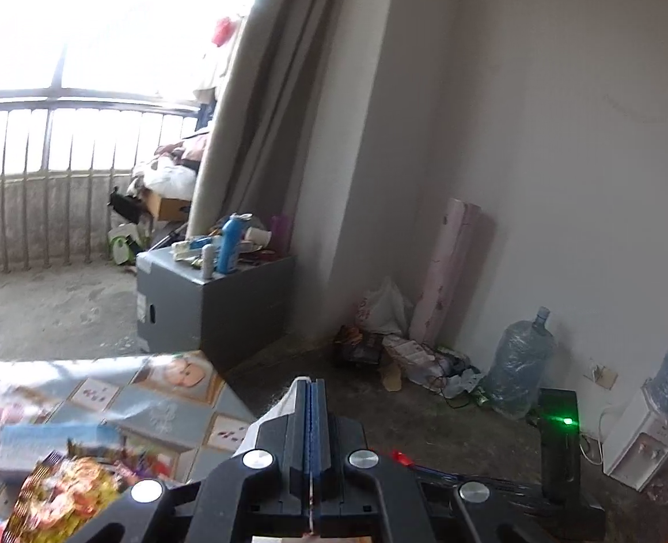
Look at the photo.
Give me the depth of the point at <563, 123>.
1.33m
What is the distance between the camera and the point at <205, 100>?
1.98m
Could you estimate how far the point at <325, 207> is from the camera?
1.52m
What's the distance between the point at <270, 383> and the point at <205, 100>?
1.78m
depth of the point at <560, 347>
1.42m
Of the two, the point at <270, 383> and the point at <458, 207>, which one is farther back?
The point at <458, 207>
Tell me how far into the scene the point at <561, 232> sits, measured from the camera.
1.41m
